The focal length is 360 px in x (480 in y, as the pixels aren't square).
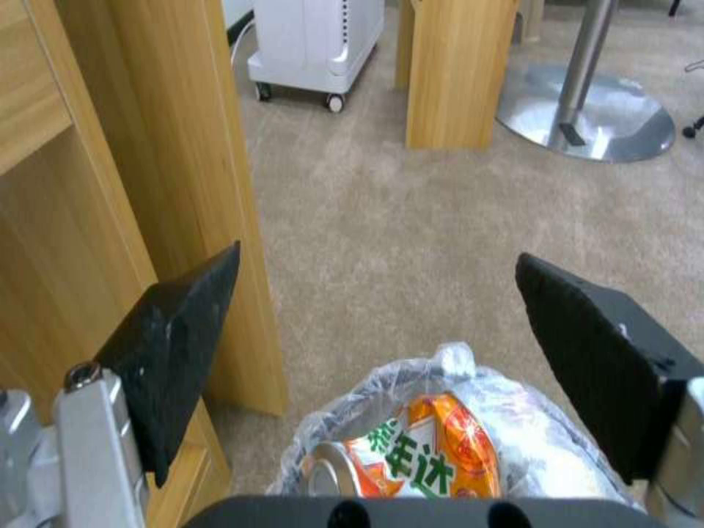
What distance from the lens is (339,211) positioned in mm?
903

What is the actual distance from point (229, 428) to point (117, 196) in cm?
34.9

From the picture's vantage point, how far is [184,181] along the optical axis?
36.2 centimetres

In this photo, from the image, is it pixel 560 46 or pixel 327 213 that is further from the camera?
pixel 560 46

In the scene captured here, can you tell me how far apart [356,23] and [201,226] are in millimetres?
999

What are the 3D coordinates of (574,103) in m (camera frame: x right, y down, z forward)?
(0.727, -0.398, 1.143)

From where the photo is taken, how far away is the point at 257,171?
1007 millimetres

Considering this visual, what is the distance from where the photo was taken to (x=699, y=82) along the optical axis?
136.3 centimetres

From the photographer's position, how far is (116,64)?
31.4 centimetres

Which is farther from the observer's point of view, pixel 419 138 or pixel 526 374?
pixel 419 138

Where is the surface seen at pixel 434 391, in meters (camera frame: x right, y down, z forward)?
(0.064, 0.071, 0.269)

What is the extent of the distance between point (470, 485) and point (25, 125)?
11.98 inches

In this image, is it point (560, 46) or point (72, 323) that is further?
point (560, 46)

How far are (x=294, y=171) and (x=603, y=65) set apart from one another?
141.2 centimetres

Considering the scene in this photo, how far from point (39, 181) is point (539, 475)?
1.235 feet

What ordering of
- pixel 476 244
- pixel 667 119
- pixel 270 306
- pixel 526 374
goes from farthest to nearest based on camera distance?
pixel 667 119 → pixel 476 244 → pixel 526 374 → pixel 270 306

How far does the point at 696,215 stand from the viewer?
0.888m

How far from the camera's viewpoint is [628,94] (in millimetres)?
1278

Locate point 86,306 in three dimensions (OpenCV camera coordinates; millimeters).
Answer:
(-247, 28, 332)

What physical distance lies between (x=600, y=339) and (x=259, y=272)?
0.374 metres

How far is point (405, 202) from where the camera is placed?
929 millimetres

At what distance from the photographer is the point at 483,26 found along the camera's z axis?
2.754 ft

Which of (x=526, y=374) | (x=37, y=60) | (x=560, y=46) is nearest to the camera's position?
(x=37, y=60)
